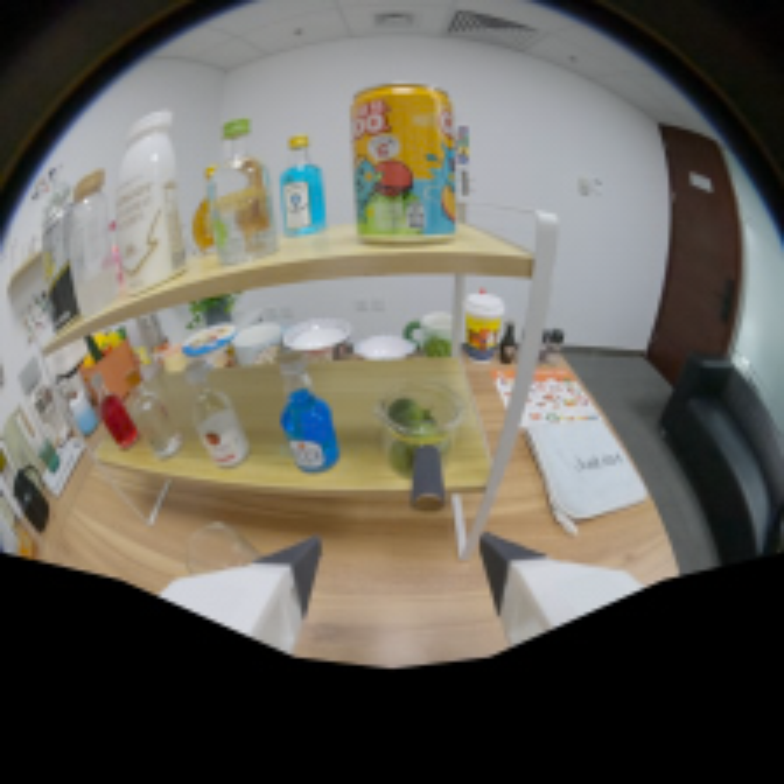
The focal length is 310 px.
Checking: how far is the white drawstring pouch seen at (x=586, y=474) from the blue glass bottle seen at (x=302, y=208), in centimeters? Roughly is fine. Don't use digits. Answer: Forty-nine centimetres
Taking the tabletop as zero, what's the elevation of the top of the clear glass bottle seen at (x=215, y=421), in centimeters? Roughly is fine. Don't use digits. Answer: Twenty-five centimetres
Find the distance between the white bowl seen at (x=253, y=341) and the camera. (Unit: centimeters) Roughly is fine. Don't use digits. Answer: Sixty-four centimetres
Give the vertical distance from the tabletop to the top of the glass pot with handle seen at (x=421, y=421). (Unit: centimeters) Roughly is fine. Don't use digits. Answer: Twenty-one centimetres
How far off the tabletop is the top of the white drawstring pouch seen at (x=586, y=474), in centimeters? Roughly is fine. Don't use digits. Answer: Two centimetres
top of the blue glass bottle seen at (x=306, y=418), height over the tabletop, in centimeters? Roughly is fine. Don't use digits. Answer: Twenty-five centimetres
